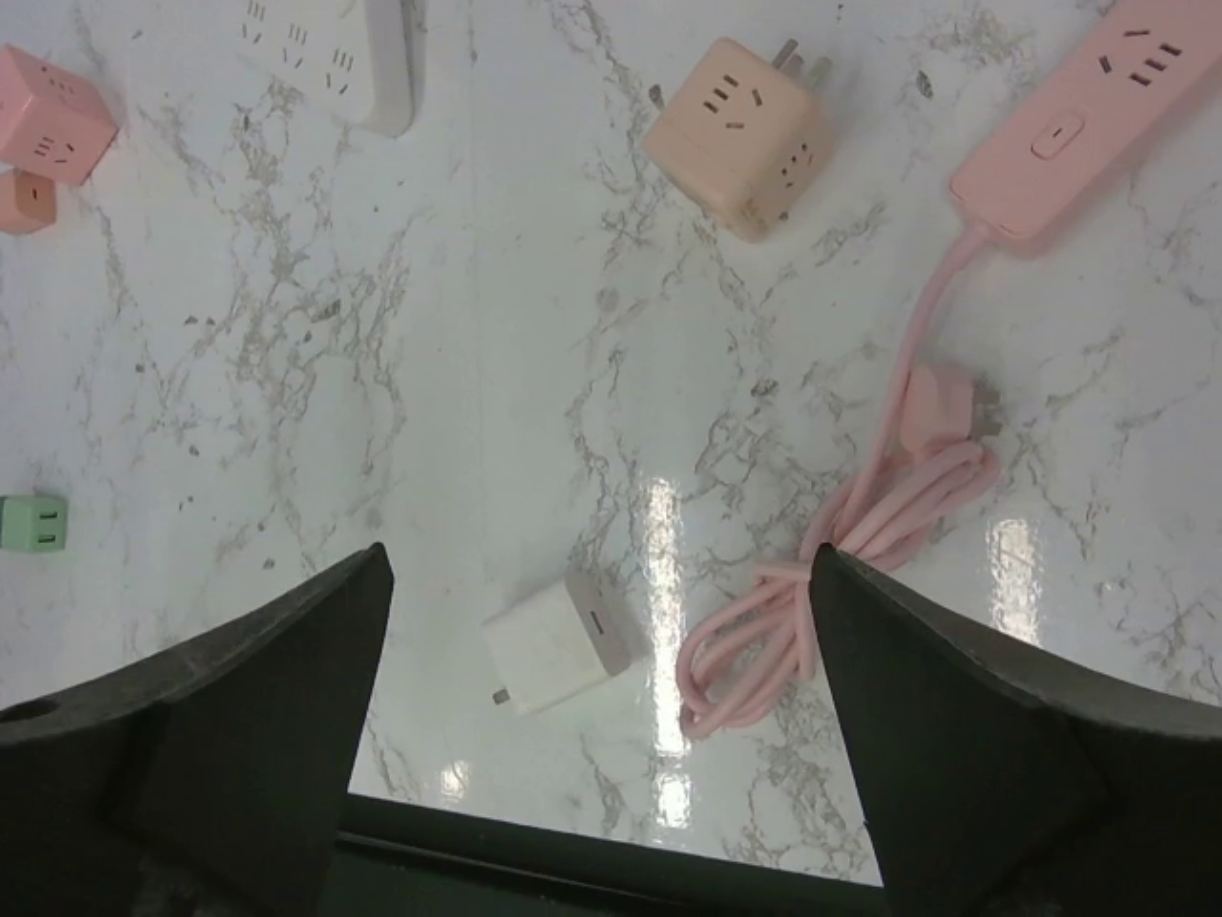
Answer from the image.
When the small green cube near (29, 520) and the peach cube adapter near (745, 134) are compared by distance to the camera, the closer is the peach cube adapter.
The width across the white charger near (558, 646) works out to 63 millimeters.
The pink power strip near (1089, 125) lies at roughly 280 millimeters from the camera.
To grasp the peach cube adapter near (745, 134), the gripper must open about 71 millimeters.
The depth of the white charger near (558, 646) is 364 millimeters.
